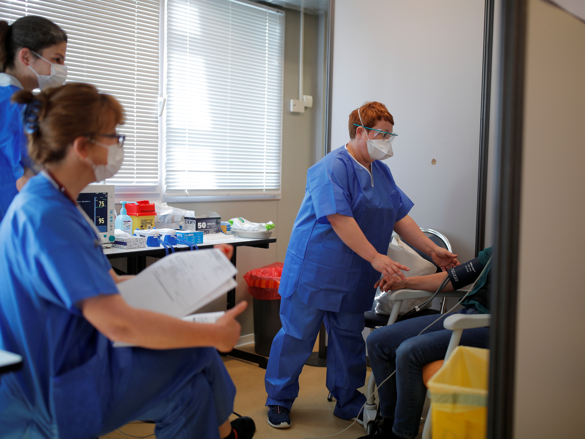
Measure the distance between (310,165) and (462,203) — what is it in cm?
164

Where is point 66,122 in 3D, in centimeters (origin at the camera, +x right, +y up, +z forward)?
(-51, 22, 107)

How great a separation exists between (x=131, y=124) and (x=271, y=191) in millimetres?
1149

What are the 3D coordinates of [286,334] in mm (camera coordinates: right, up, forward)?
(-29, -536, 2211)

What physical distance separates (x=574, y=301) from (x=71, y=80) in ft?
8.86

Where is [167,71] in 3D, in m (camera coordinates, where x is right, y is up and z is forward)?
(-0.81, 0.97, 3.09)

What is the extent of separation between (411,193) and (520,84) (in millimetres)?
1785

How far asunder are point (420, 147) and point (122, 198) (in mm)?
1824

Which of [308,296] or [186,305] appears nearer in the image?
[186,305]

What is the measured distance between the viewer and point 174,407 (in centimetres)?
117

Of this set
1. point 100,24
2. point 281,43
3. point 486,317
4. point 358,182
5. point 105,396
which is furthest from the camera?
point 281,43

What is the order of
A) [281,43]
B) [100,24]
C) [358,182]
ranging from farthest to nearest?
1. [281,43]
2. [100,24]
3. [358,182]

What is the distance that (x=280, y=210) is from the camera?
3.70 metres

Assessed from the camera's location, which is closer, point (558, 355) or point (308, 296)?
point (558, 355)

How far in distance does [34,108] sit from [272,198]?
256 centimetres

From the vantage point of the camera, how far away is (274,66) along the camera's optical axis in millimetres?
3572

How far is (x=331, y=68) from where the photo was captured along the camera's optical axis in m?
3.03

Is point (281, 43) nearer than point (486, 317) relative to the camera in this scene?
No

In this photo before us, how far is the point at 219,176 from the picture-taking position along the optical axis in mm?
3384

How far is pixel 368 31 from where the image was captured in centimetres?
284

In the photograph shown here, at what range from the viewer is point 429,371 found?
1.64 meters

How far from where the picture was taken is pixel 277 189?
3683 millimetres

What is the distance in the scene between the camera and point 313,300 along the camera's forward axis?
213cm
